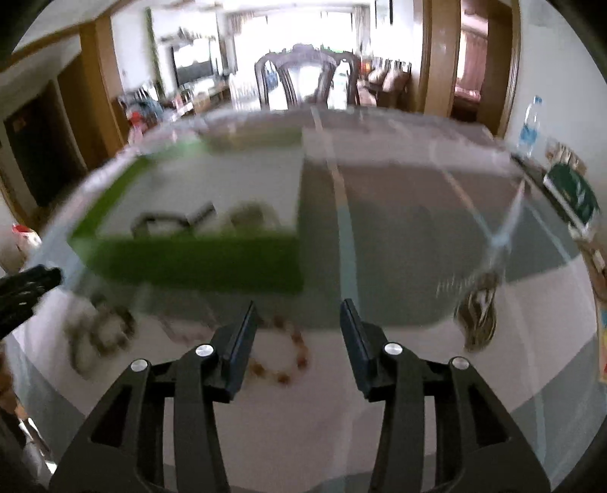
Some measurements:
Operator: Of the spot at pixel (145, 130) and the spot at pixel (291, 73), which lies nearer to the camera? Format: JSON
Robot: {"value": "spot at pixel (291, 73)"}
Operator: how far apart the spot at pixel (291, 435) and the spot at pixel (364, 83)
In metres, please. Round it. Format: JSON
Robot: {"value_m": 3.1}
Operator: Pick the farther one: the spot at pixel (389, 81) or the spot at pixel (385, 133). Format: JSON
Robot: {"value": "spot at pixel (389, 81)"}
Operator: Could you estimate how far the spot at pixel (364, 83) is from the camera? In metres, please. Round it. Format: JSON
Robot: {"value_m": 2.2}
